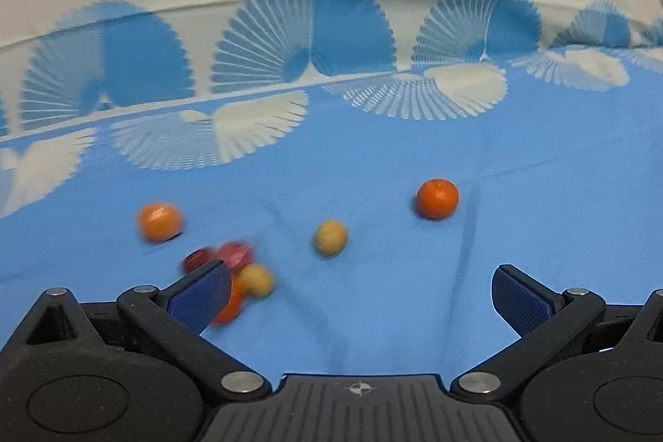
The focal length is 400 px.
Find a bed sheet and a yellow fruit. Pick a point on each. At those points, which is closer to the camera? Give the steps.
Bed sheet: at (660, 180), depth ≈ 37.4 cm
Yellow fruit: at (331, 236), depth ≈ 31.0 cm
Comparison: 31.0 < 37.4
Answer: yellow fruit
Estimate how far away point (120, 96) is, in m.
0.482
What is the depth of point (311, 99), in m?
0.533
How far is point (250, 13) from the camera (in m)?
0.508
